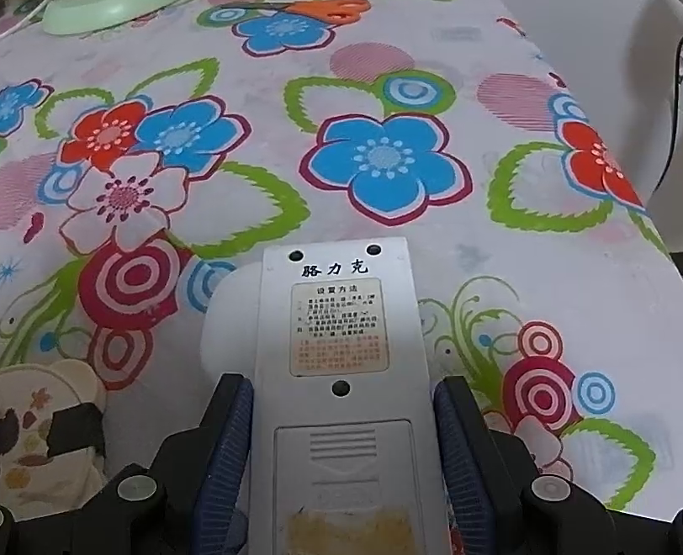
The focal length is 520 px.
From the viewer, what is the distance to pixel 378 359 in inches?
4.92

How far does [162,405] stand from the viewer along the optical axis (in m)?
0.170

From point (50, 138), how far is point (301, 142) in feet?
0.534

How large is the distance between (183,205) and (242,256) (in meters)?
0.046

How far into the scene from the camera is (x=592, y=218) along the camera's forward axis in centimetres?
21.7

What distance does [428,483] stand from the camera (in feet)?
0.343

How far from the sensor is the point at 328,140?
256 millimetres

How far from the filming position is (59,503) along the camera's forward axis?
138 mm

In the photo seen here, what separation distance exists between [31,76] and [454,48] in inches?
12.93

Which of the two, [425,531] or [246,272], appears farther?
[246,272]

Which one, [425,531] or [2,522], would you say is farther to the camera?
[425,531]

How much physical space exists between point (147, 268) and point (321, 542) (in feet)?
0.484

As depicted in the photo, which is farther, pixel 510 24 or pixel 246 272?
pixel 510 24

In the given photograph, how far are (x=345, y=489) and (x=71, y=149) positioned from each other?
0.840 feet

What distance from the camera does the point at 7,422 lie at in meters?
0.157

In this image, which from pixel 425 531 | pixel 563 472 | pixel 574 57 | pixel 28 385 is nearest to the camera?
pixel 425 531

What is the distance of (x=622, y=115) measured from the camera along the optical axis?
27.27 inches

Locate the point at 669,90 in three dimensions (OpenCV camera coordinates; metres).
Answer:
(0.511, -0.286, 0.649)

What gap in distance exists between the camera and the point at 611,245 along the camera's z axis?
8.10 inches

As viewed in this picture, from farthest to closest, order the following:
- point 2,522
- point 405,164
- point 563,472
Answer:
point 405,164 > point 563,472 > point 2,522

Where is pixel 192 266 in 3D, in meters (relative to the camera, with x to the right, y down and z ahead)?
(-0.062, -0.004, 0.208)

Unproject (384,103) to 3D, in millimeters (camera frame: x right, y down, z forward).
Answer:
(24, -97, 277)

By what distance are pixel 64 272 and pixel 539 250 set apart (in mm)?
207
